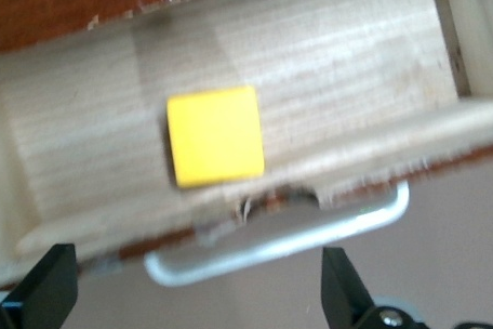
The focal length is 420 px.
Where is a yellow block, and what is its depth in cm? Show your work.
Pixel: (214, 129)
Edges: (210, 92), (221, 181)
Span in the image = sqrt((221 - 210)**2 + (181 - 92)**2) = 90 px
Real span ~ 4.9 cm
Depth = focal length * real span / span in the image = 420 * 4.9 / 90 = 22.9 cm
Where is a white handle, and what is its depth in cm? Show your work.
Pixel: (167, 271)
Edges: (149, 274), (407, 201)
Span in the image = sqrt((407 - 149)**2 + (274 - 201)**2) = 268 px
Real span ~ 16.4 cm
Depth = focal length * real span / span in the image = 420 * 16.4 / 268 = 25.7 cm
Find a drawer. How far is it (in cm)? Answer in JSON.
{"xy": [385, 54], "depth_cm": 27.5}
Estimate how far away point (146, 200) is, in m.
0.250
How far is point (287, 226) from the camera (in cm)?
25.0
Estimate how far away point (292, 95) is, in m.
0.274
